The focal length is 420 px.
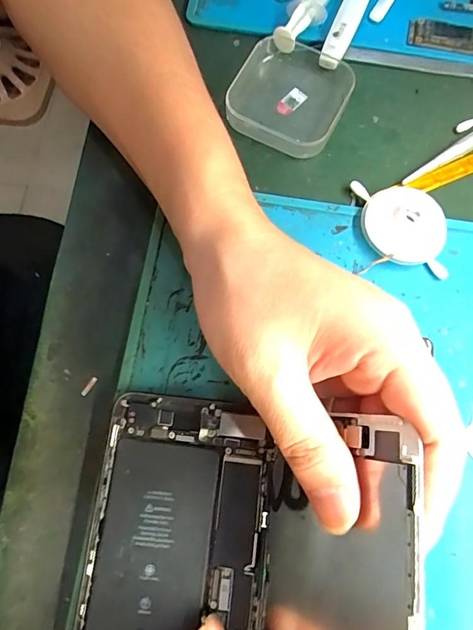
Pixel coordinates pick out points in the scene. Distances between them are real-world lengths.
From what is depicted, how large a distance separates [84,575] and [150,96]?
211 mm

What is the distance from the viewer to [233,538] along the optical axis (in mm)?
188

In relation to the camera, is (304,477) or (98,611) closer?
(304,477)

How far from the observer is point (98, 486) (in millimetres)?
193

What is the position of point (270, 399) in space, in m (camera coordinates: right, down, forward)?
(0.012, 0.029, 0.147)

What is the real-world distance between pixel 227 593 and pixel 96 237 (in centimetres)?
18.5

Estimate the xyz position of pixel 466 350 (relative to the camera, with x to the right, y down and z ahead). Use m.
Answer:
(0.116, 0.018, 0.214)

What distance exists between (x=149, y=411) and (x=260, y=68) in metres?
0.210

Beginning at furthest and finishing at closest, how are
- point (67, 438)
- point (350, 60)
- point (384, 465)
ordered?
point (350, 60)
point (67, 438)
point (384, 465)

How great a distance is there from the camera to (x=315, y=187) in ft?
0.796

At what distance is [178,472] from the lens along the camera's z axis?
194 millimetres

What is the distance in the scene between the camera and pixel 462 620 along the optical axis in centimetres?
18.4

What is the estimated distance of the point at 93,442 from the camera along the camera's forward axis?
20.5 cm

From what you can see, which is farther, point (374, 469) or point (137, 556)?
point (137, 556)

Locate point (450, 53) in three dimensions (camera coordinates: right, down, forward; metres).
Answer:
(0.127, -0.155, 0.252)

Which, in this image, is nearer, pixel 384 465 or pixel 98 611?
pixel 384 465

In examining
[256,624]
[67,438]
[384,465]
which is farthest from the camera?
[67,438]

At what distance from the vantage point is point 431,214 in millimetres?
222

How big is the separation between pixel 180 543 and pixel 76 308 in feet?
0.407

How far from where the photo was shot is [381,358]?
13.8 centimetres

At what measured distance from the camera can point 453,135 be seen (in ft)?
0.811

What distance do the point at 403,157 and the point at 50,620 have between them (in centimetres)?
29.2

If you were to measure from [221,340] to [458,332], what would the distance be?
13.3 centimetres
